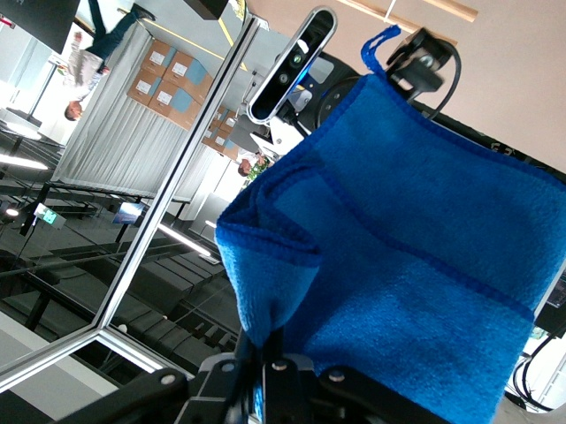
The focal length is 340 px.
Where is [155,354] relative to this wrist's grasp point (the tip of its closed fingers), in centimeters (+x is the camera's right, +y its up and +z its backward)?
(-44.4, -43.5, -102.5)

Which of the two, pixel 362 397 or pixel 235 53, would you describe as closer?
pixel 362 397

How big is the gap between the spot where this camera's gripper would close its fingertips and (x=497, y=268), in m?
0.124

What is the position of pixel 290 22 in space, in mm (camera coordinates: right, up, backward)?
(15, 564, -1002)

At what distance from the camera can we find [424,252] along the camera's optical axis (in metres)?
0.174

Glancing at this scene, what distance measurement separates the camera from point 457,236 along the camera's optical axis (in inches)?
7.14

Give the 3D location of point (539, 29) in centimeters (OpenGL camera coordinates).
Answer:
(44.4, 32.1, -59.2)

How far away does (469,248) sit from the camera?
179mm

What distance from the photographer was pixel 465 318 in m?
0.161

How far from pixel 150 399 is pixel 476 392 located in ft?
0.444

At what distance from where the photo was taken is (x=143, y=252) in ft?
3.592

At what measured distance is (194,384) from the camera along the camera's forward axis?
0.373 ft

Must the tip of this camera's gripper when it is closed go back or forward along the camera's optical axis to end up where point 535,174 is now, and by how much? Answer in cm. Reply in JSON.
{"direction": "forward", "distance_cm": 2.3}

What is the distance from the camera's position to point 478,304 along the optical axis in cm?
16.3

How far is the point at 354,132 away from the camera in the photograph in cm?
19.8

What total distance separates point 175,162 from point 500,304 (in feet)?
3.477

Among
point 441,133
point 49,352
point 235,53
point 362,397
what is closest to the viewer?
point 362,397

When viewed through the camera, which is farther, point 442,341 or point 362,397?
point 442,341

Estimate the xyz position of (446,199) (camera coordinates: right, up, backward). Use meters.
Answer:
(0.089, 0.008, -0.189)

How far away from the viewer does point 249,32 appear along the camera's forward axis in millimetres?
1080

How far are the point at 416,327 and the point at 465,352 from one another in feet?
0.080

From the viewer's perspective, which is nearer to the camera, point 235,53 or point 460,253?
point 460,253

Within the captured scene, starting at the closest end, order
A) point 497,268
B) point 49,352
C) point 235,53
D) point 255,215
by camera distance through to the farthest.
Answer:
point 255,215 → point 497,268 → point 49,352 → point 235,53

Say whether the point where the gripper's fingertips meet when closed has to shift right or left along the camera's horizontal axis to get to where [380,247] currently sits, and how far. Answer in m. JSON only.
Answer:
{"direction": "right", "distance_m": 0.060}

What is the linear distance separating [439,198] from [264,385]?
0.459 ft

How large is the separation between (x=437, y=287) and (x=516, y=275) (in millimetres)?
43

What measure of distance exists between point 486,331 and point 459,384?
2.8 cm
